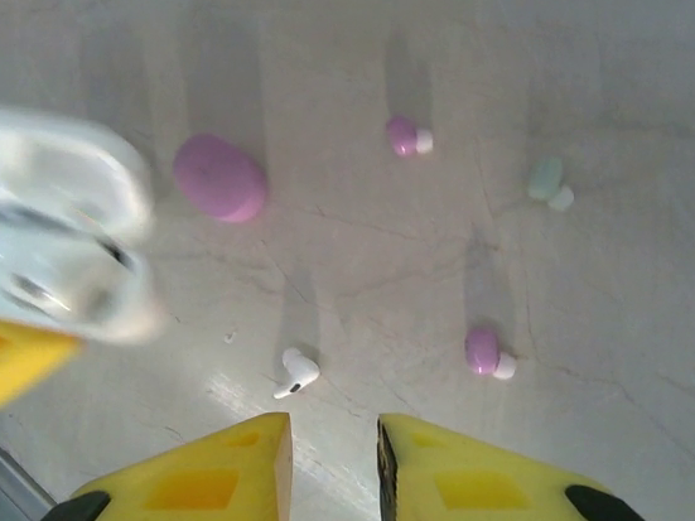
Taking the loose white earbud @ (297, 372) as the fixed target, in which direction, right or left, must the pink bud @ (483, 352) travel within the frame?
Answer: left
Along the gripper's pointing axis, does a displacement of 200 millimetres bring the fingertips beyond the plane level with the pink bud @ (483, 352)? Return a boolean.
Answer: true
